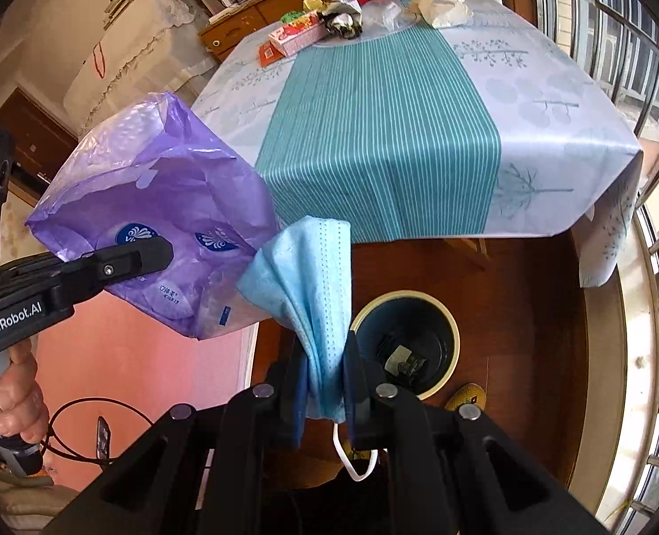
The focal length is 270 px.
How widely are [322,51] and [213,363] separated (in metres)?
0.60

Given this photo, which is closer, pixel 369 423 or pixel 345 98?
pixel 369 423

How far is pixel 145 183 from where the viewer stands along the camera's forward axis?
109 millimetres

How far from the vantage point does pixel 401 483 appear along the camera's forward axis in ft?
0.14

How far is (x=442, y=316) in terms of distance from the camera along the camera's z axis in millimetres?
547

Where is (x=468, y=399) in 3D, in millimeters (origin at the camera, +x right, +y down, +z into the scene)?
(393, 373, 633)

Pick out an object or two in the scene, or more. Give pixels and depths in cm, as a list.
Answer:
- crumpled blue face mask [311,286]: 11.4 cm

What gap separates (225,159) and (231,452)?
0.12 metres

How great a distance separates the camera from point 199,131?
0.11 meters

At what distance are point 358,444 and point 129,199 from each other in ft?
0.49

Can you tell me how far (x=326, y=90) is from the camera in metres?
0.27

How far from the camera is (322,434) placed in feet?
2.45

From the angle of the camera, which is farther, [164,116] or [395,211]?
[395,211]

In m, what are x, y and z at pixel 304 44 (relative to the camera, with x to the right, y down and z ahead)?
(-0.041, -0.377, 0.344)

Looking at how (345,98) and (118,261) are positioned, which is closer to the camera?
(118,261)

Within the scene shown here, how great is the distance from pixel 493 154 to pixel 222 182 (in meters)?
0.20

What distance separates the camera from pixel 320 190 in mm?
253

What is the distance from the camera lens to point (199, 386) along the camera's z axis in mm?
448
